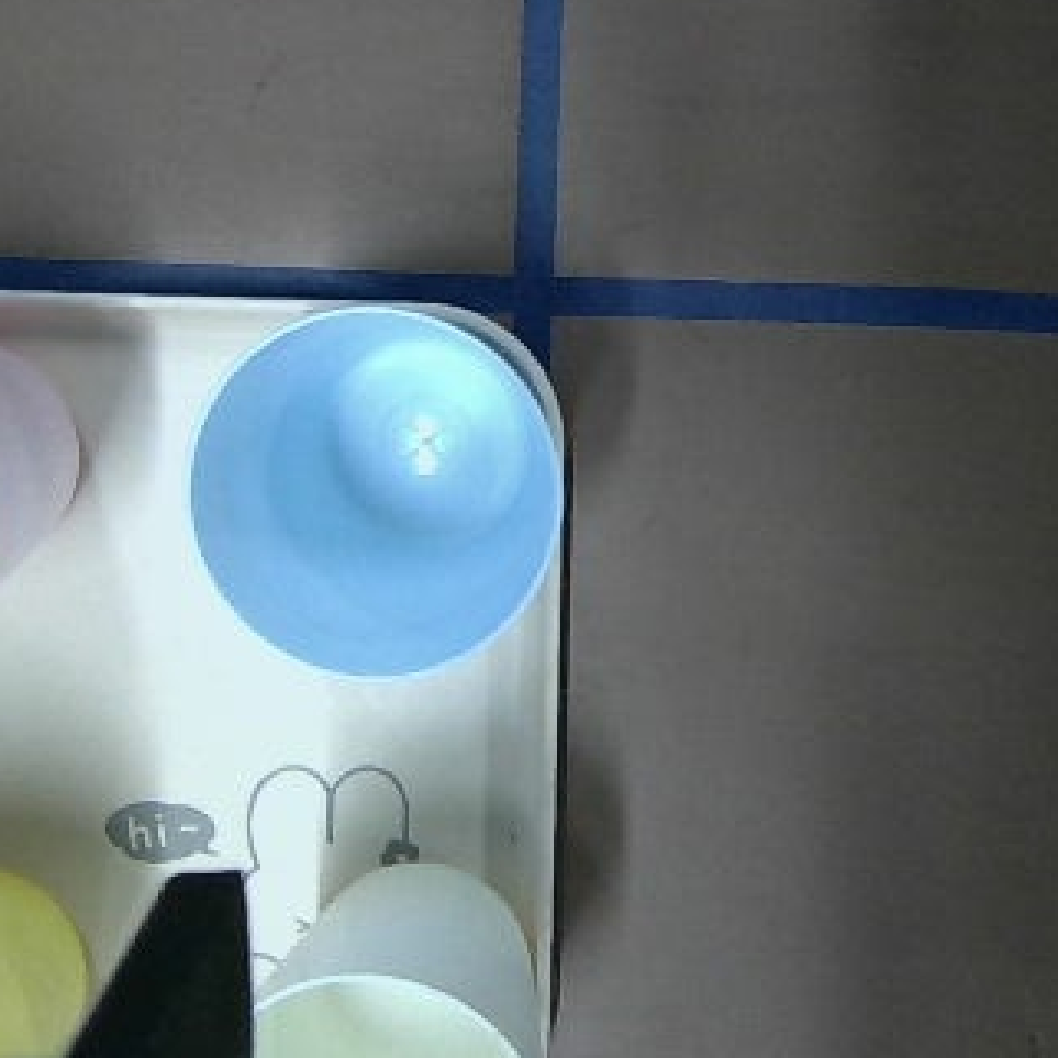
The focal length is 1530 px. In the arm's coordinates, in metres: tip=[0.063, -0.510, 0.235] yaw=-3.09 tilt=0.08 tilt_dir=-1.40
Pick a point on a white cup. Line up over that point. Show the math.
White cup: pixel (400, 1023)
Going straight down, the gripper lands at: (676, 542)
Offset right in the image ~ -0.075 m
Offset up in the image ~ -0.126 m
Image right, in the arm's axes = (cos(yaw), sin(yaw)) = (cos(-3.09), sin(-3.09)) = (-0.999, -0.052)
Image up, in the arm's axes = (-sin(yaw), cos(yaw)) = (0.052, -0.999)
Move = offset right * image right + offset up * image up = -0.075 * (-0.999, -0.052) + (-0.126) * (0.052, -0.999) = (0.068, 0.130) m
New position = tip + move = (0.063, -0.510) + (0.068, 0.130) = (0.131, -0.380) m
Distance to move = sqrt(0.068**2 + 0.130**2) = 0.147 m
Lined up already (within 0.02 m)? 0.147 >= 0.02, so no
